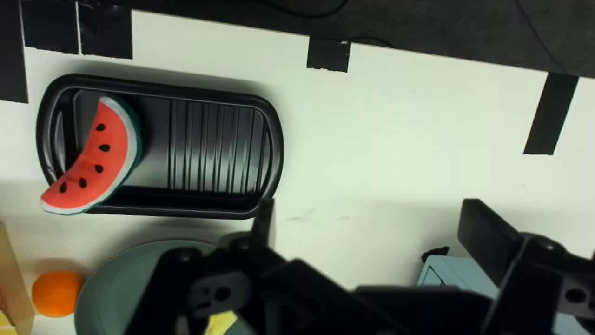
Question: Determine whether the tray near (214, 144) or the slice near (100, 160) is closer to the camera.
Answer: The slice is closest.

Question: If you measured straight from the slice near (100, 160) to the point at (13, 261) with a ruler, what would you get?
Answer: 198mm or so.

Question: How much larger is the depth of the point at (566, 231) than that of the point at (146, 262)?
Answer: Depth difference is 105mm.

Question: closer to camera: the point at (274, 191) or the point at (552, 58)?
Answer: The point at (274, 191) is in front.

Question: Report the depth value at the point at (13, 261).
Answer: Roughly 412mm.

Question: In this photo, does the point at (326, 84) lie less than 300mm from the point the shot was taken from?
Answer: no

Question: Estimate the distance between the camera and the point at (221, 31).
Answer: The point at (221, 31) sits about 365mm away.

